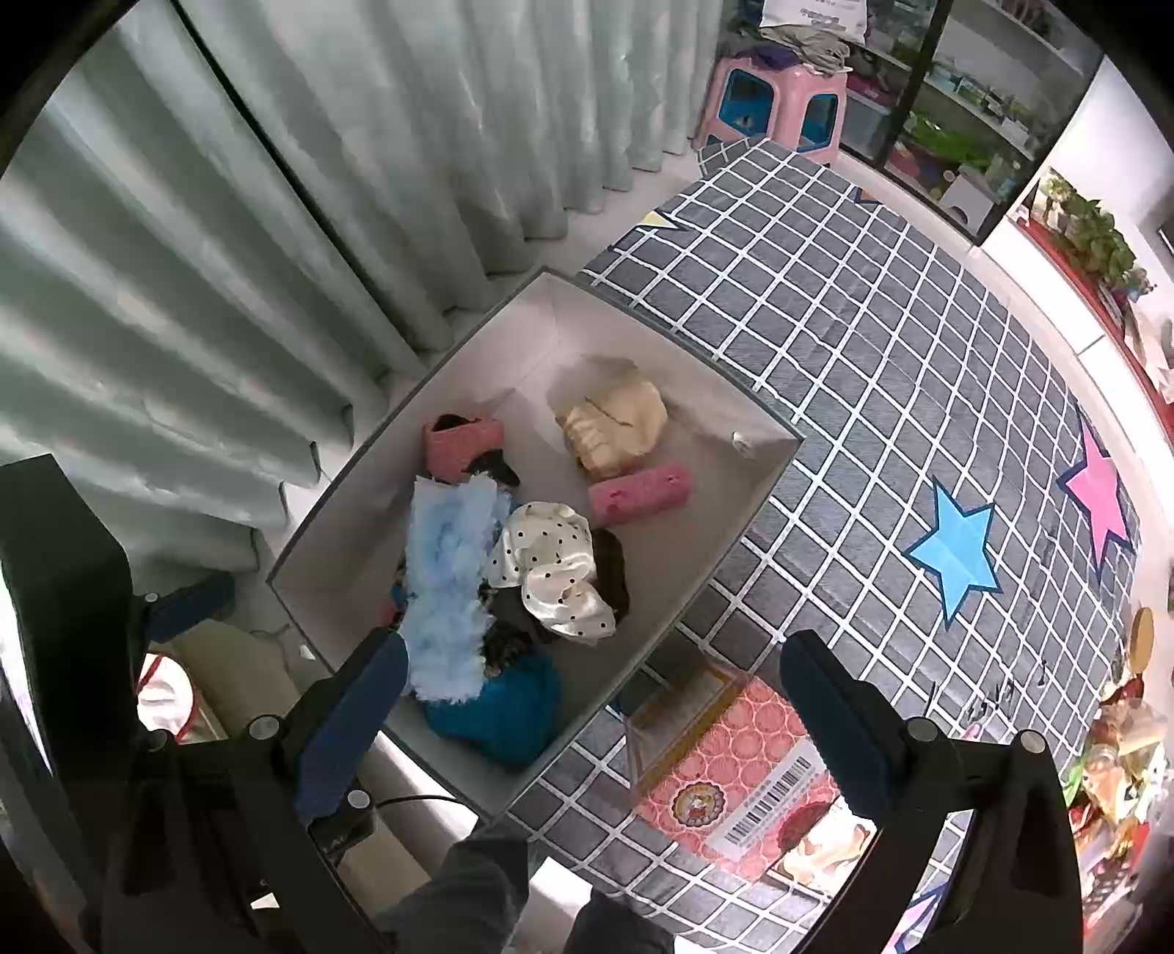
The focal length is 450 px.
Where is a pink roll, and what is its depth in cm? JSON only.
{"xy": [639, 496], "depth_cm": 28.8}
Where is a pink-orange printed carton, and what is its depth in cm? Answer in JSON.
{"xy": [742, 771], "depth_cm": 15.4}
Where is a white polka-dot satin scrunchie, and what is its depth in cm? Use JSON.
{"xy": [551, 566], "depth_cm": 22.4}
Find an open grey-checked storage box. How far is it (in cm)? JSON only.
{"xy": [470, 353], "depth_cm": 27.5}
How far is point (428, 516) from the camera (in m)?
0.236
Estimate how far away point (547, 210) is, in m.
0.937
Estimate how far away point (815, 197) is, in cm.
39.2
